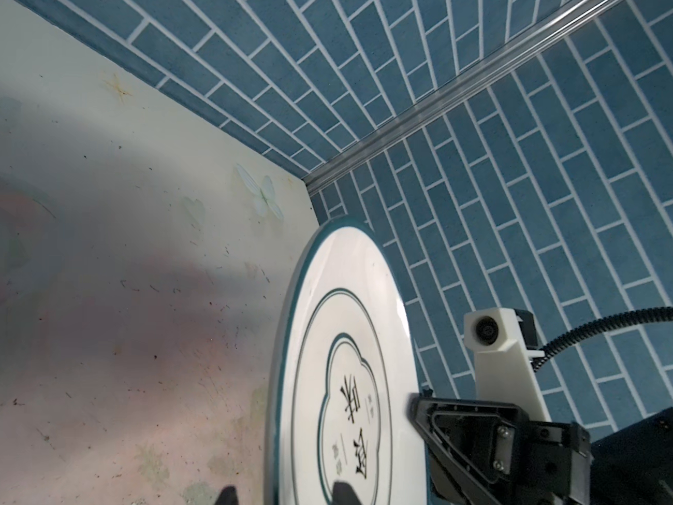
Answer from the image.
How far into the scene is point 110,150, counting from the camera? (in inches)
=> 12.3 inches
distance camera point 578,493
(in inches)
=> 8.0 inches
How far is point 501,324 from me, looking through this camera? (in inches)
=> 10.4 inches
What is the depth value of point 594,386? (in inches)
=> 25.0 inches
